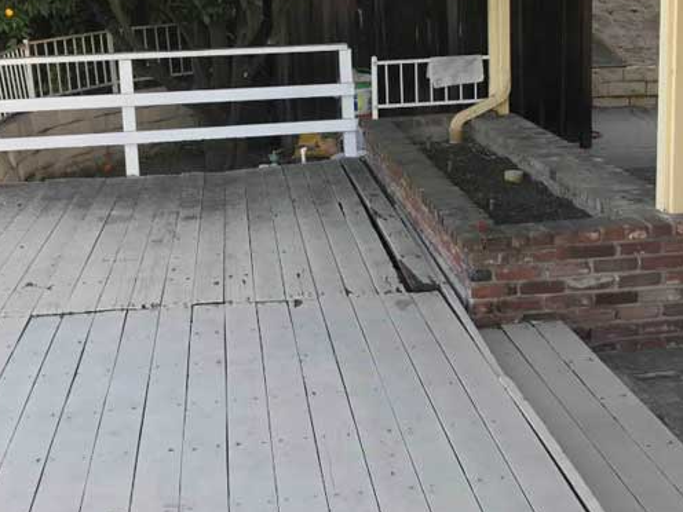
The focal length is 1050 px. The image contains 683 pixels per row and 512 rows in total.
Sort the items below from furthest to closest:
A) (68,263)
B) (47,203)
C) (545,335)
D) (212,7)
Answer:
(212,7), (47,203), (68,263), (545,335)

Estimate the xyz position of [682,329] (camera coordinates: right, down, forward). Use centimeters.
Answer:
(169, 36, 515)

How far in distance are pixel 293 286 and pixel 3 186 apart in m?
3.35

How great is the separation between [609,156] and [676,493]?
23.5 feet

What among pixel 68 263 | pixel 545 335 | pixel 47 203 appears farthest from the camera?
pixel 47 203

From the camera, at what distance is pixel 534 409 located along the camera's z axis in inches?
156

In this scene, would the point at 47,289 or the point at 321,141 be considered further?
the point at 321,141

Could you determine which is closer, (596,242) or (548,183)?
(596,242)

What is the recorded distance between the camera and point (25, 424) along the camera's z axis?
3882 mm

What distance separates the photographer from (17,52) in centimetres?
1088

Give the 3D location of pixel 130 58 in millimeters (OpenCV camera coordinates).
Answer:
(-1586, -1487, 7825)

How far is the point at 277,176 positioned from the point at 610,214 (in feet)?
10.0

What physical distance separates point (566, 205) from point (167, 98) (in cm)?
339

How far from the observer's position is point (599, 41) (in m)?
16.1

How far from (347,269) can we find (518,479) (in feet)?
7.83

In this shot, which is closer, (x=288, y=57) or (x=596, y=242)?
(x=596, y=242)

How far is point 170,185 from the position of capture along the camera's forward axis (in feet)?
24.9

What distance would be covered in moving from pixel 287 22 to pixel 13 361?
6.95 metres

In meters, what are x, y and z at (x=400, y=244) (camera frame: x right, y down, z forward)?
(0.33, -0.07, 5.90)

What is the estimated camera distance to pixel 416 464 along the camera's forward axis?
344cm

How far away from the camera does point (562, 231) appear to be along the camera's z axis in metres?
4.90

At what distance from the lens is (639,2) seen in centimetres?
1733

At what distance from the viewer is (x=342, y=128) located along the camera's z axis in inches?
327
